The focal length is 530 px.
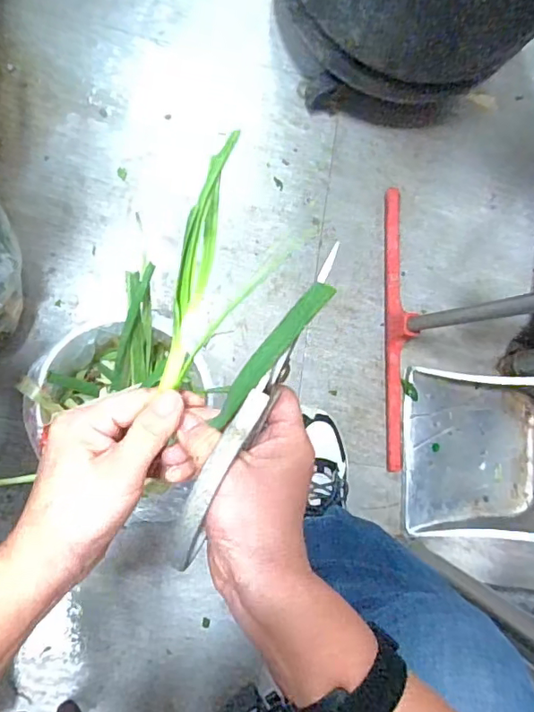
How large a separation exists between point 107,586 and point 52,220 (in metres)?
0.539

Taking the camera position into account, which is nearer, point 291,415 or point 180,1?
point 291,415

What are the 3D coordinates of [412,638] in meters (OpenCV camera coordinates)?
(0.099, 0.191, 0.358)

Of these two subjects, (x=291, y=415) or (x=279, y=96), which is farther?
(x=279, y=96)

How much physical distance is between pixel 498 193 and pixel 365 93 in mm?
281

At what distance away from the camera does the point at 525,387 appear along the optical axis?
33.30 inches

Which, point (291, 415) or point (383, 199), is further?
point (383, 199)

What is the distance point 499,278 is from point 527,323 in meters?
0.092

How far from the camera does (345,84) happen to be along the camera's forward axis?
0.779 m

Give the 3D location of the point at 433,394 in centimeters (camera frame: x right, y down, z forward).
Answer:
(27.0, 6.2, 85.6)

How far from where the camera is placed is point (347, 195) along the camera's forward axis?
2.792ft

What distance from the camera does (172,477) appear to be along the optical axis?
12.38 inches

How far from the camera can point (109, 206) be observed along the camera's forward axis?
2.541ft

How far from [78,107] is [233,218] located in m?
0.278

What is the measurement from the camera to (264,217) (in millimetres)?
833

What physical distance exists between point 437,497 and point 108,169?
71.6 cm

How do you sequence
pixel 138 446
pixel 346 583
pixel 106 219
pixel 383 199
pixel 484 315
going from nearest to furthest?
pixel 138 446, pixel 346 583, pixel 484 315, pixel 106 219, pixel 383 199

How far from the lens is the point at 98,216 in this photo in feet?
2.538

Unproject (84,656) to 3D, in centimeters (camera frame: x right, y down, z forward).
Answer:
(-26.0, 42.9, 75.2)

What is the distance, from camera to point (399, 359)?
814mm

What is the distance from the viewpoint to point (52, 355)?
0.610 m

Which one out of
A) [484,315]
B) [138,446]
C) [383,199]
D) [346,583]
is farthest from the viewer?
[383,199]

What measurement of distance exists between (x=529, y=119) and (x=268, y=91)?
17.61 inches
